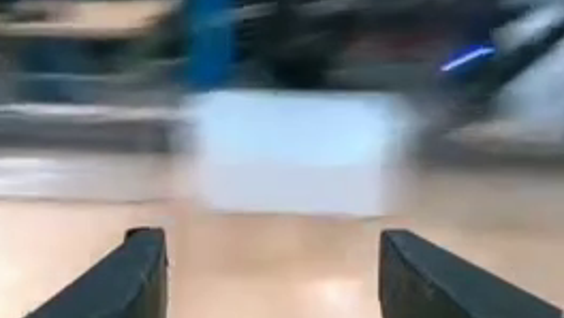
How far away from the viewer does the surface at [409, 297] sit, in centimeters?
9.5 cm or so.
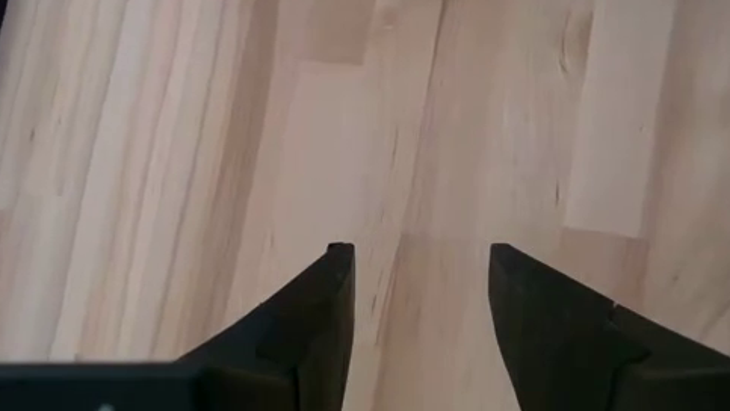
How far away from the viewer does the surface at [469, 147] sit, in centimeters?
29.8 cm or so.
